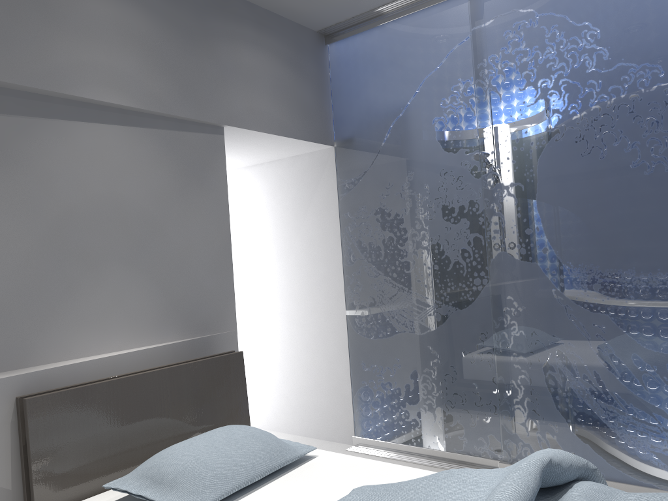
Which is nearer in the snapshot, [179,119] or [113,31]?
[113,31]

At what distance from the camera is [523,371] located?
3069 mm

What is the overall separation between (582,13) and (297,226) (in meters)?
2.19

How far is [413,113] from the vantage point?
3467mm

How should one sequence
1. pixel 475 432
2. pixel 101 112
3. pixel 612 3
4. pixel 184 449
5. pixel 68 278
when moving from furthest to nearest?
pixel 475 432 > pixel 612 3 > pixel 101 112 > pixel 68 278 > pixel 184 449

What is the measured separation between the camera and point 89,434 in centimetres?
220

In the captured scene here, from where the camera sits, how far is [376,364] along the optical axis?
12.1ft

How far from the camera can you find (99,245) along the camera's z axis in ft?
8.30

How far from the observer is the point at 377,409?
3.70 metres

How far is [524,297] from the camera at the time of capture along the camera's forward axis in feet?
10.0

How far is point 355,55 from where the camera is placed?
3.72 m

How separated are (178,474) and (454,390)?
1.84 metres

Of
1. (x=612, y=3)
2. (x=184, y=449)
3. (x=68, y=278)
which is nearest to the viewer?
(x=184, y=449)

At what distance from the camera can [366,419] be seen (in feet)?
12.3

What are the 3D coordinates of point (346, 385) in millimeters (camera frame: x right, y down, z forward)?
(81, 907, 3876)

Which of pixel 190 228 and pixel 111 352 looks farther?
pixel 190 228

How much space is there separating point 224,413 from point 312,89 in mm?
2102

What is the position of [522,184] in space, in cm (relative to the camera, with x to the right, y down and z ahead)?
(99, -34, 304)

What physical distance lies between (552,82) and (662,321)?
50.1 inches

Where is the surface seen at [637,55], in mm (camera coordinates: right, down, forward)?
(1409, -909, 2690)

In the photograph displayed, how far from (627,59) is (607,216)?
740 millimetres

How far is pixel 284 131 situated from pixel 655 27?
1980 mm

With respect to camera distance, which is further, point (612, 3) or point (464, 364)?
point (464, 364)
